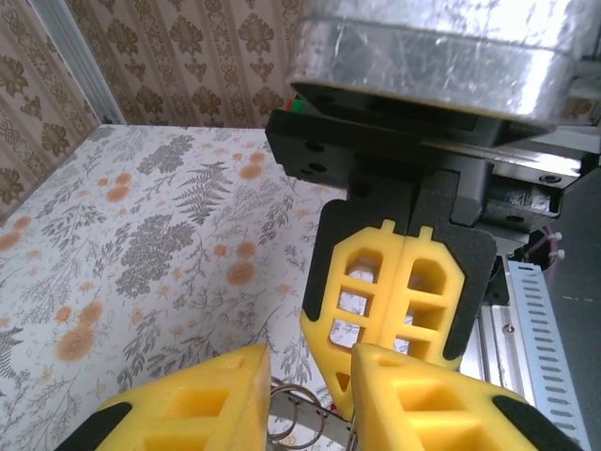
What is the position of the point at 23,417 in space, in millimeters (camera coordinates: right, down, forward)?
(-307, 210, 398)

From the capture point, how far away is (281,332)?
0.44m

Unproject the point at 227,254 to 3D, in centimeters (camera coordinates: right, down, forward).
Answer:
(-11.0, 4.0, 52.8)

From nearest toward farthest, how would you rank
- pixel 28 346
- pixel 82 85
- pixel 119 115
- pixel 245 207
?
pixel 28 346 < pixel 245 207 < pixel 82 85 < pixel 119 115

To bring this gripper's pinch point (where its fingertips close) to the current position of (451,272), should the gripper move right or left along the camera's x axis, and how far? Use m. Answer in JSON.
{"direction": "right", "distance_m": 0.042}

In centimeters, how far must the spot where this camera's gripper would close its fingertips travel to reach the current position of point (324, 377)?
2.8

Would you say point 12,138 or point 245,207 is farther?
point 12,138

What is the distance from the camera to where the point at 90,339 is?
1.493 feet

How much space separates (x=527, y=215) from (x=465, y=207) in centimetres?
4.1

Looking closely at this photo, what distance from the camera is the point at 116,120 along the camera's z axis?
877 mm

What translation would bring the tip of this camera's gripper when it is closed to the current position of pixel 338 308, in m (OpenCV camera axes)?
(0.009, -0.008, 0.022)

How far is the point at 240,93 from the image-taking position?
766 mm

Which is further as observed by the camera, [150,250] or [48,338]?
[150,250]

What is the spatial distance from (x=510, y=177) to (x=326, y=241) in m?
0.07

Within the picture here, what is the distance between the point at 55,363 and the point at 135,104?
61.5 centimetres

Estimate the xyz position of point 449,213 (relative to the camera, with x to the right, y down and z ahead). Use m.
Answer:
(0.043, -0.004, 0.107)

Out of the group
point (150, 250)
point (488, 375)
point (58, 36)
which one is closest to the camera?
point (488, 375)

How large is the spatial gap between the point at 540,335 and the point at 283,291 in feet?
0.99

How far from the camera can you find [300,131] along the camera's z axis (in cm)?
11.7

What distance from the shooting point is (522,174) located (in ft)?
0.38

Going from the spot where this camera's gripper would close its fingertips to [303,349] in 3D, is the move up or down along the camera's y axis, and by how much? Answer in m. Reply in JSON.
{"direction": "down", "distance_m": 0.107}

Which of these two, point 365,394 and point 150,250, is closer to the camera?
point 365,394

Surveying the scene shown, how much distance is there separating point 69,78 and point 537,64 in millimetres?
943

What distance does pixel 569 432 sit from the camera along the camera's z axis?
0.34 metres

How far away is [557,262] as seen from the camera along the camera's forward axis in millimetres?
467

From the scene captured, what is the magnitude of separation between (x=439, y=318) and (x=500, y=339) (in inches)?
14.15

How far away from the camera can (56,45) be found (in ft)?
2.40
